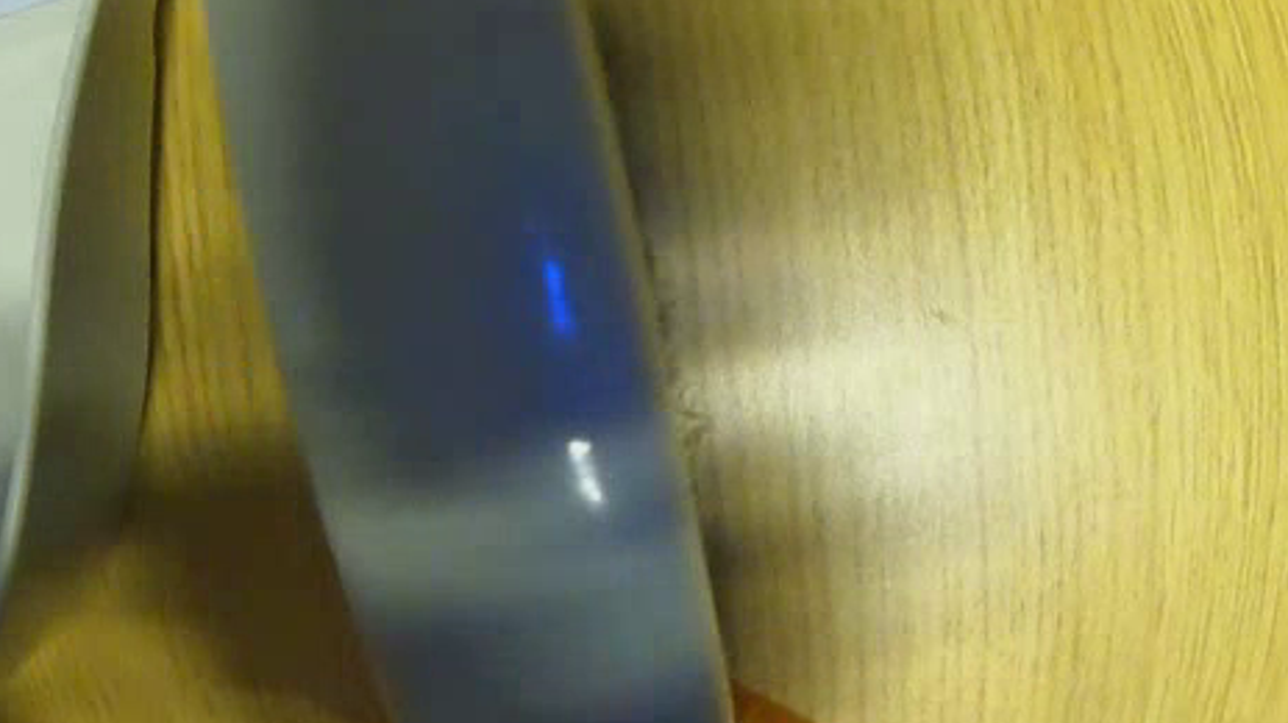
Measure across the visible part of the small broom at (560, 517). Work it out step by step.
Real size: about 3.8 cm
Edge pixels: (341, 571), (687, 487)
Size in the image = sqrt((687 - 341)^2 + (571 - 487)^2) = 356 px
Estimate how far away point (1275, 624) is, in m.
0.130
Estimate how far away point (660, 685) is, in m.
0.090
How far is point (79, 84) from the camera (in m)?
0.097
